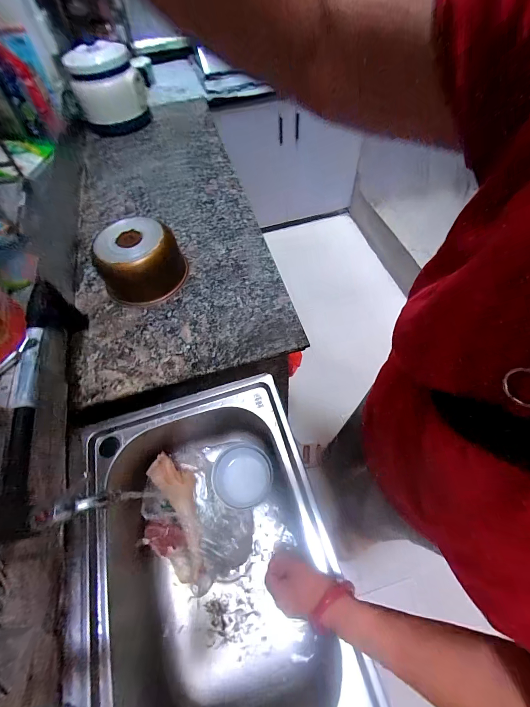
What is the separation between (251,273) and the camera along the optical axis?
2.371ft

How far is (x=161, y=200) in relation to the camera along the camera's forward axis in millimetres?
884

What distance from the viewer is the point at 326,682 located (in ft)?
1.627

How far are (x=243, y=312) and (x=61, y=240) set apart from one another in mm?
493

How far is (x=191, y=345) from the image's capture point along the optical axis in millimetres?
627

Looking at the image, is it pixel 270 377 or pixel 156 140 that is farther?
pixel 156 140

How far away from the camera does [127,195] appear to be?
91.6 cm

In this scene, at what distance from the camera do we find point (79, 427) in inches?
21.87

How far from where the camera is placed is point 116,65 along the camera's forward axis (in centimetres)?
99.3

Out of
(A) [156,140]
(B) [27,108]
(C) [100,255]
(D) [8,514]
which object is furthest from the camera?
(A) [156,140]

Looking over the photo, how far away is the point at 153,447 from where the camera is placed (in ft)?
2.050

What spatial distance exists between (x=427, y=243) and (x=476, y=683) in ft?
4.974

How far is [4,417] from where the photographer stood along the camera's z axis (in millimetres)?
421

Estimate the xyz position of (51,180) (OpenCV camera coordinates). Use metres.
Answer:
(-0.576, -0.468, 0.803)

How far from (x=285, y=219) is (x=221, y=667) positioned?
2.092 metres

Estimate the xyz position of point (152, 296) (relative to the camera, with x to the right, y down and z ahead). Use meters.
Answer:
(-0.261, -0.132, 0.686)

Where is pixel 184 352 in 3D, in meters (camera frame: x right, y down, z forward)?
(-0.168, -0.002, 0.620)

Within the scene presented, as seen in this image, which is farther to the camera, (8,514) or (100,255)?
(100,255)

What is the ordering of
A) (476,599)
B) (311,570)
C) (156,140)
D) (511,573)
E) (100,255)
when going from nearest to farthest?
(511,573) → (476,599) → (311,570) → (100,255) → (156,140)

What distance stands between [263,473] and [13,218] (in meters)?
0.755

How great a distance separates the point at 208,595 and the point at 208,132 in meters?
1.413

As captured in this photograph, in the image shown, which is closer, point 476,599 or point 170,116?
point 476,599

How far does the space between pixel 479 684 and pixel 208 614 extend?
0.454 meters
